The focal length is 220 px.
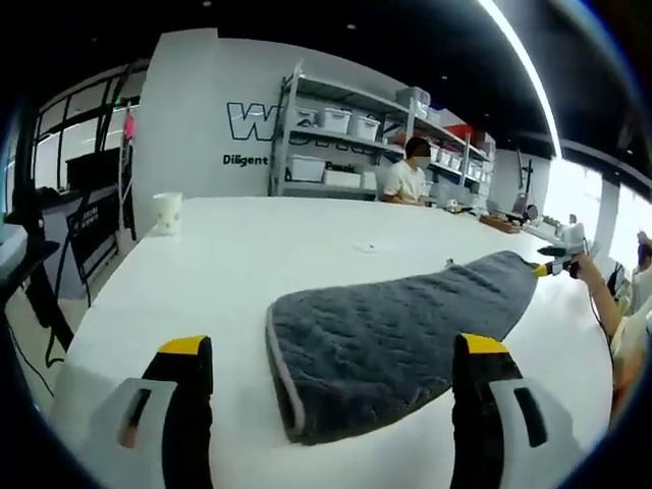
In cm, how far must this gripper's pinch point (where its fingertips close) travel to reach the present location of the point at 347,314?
10.0

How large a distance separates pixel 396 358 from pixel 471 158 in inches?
207.73

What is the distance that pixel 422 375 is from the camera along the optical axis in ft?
0.469

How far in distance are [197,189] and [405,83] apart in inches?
140.10

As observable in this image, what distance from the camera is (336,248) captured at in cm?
42.7

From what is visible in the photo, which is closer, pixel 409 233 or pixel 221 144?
pixel 409 233

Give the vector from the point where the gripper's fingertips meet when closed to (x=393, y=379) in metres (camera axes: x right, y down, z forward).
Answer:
(0.052, 0.055, 0.015)

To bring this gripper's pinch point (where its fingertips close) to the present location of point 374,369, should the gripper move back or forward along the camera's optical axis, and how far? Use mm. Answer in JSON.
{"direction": "forward", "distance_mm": 26}

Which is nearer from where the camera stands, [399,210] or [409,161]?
[399,210]

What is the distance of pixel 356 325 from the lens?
7.99 inches

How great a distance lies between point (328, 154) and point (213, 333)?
110.30 inches

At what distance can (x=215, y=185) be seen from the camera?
2178mm

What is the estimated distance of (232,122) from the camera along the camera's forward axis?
1.999 metres

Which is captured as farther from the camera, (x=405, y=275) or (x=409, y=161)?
(x=409, y=161)

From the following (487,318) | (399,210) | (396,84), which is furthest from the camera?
(396,84)

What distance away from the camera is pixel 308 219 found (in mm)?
609

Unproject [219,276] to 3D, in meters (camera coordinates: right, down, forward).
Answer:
(-0.153, 0.045, 0.269)

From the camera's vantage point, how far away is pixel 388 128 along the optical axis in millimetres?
2880

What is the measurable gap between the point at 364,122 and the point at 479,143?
3903 millimetres

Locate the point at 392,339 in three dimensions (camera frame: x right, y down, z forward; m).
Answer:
(0.060, 0.092, 0.186)

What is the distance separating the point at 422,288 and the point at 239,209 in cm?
58.2

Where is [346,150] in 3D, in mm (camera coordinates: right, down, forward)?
(229, -1281, 2757)

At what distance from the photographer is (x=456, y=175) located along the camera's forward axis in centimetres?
360.7

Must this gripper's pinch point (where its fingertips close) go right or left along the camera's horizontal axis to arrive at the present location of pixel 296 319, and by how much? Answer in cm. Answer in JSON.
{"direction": "left", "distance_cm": 3.0}

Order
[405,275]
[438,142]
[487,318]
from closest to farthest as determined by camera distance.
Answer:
1. [487,318]
2. [405,275]
3. [438,142]

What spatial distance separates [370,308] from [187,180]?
2517 mm

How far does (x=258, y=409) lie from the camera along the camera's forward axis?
11.3cm
